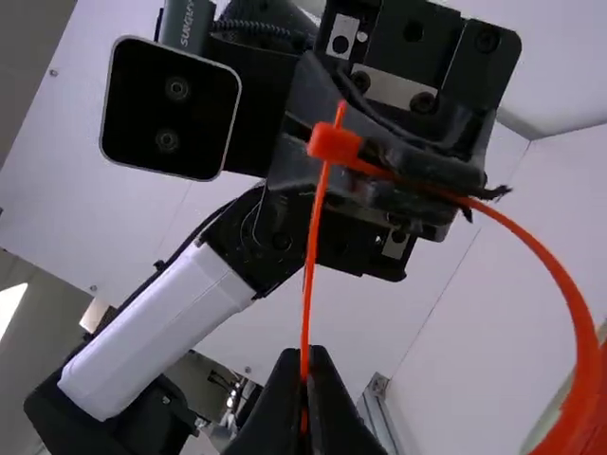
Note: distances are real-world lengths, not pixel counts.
Please compute the straight-line distance between the spot at (335,201) and the spot at (395,161). Reply in plain English.
Measured point to point, the spot at (335,201) and the spot at (395,161) are 6.6cm apart.
What distance separates the spot at (577,158) from the spot at (1,334)? Reply in plain English.
The segment joining the spot at (577,158) and the spot at (1,334) has a length of 330.1cm.
Please tell me the depth of the spot at (37,361) as seen from the camera. Reply in plain English.
The distance from the camera to the spot at (37,361) comes out to 293.6cm.
Check if the spot at (1,334) is closer to camera than the spot at (20,380). True or false?
true
